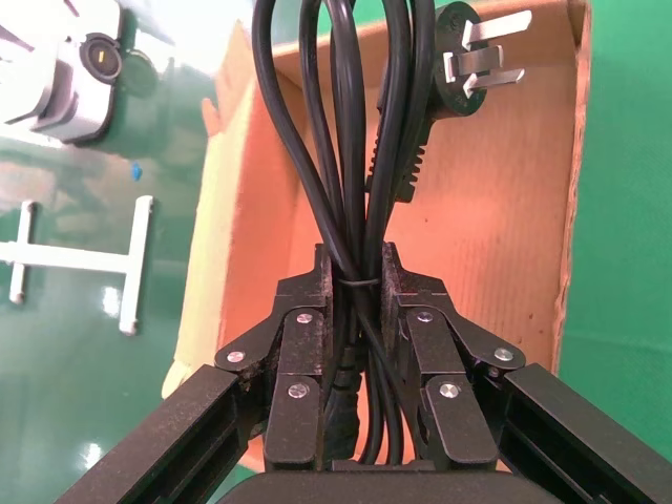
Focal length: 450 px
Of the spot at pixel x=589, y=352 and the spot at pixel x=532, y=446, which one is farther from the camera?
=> the spot at pixel x=589, y=352
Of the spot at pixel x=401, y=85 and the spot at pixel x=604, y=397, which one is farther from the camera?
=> the spot at pixel x=604, y=397
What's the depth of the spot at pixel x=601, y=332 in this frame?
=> 24.5 cm
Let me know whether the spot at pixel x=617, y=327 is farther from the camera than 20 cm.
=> yep
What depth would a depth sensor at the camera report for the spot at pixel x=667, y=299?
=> 23.1 cm
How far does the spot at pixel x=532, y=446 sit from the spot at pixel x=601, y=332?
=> 17.6 cm
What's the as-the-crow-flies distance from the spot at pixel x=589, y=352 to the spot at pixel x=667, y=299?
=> 4.4 cm
